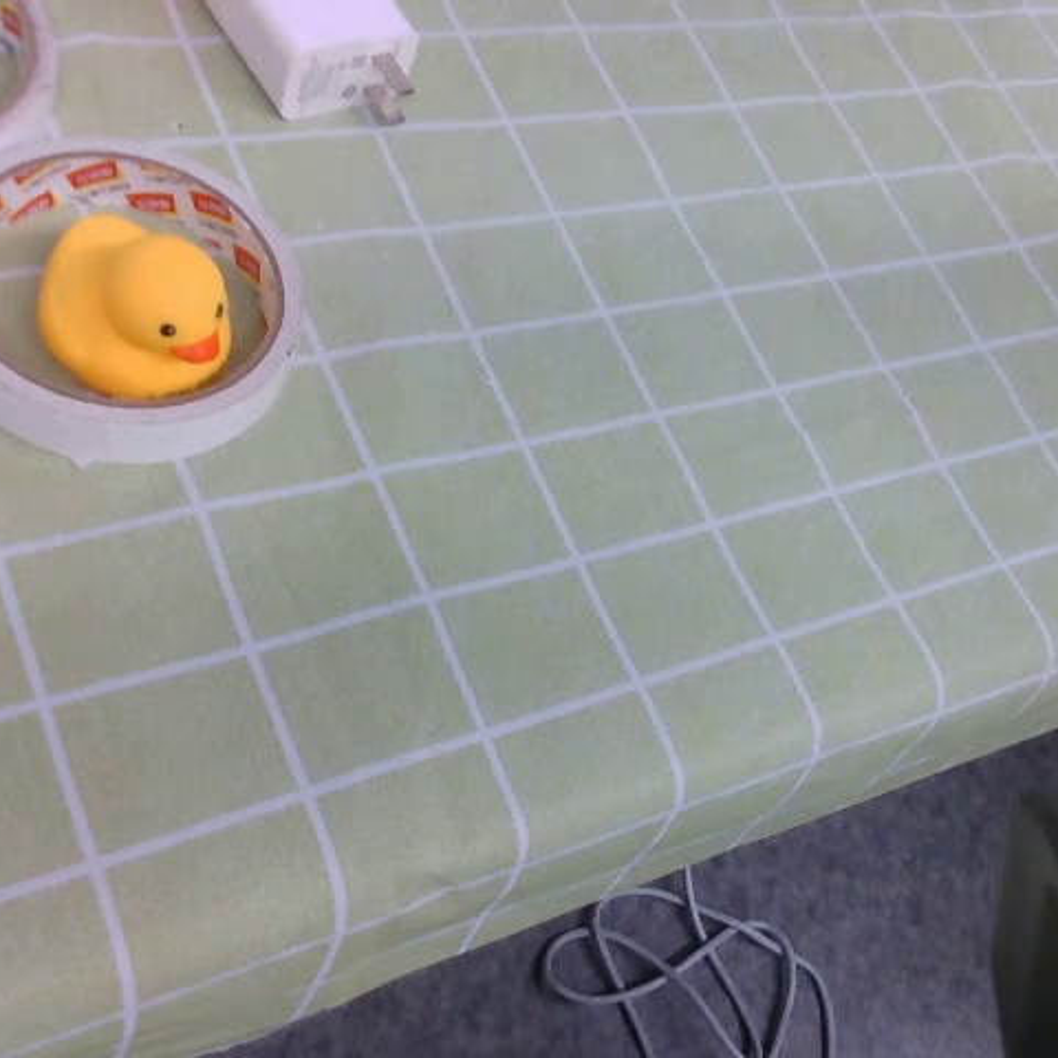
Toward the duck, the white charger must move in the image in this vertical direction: down.
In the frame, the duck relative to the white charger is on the left.
